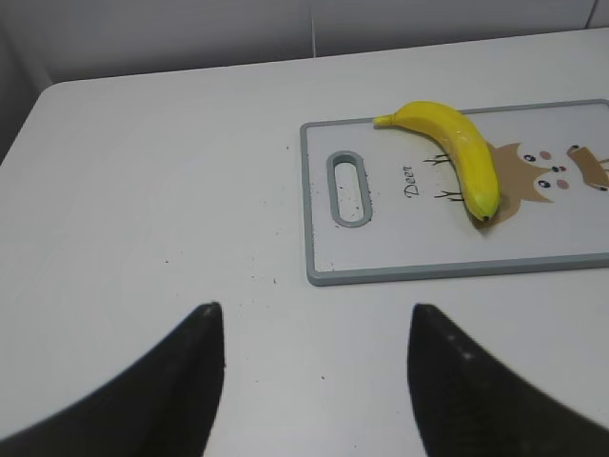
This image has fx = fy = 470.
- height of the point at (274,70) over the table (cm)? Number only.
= 0.0
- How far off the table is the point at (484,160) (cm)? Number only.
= 3.6
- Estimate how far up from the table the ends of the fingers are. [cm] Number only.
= 23.7
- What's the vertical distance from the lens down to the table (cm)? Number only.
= 34.8
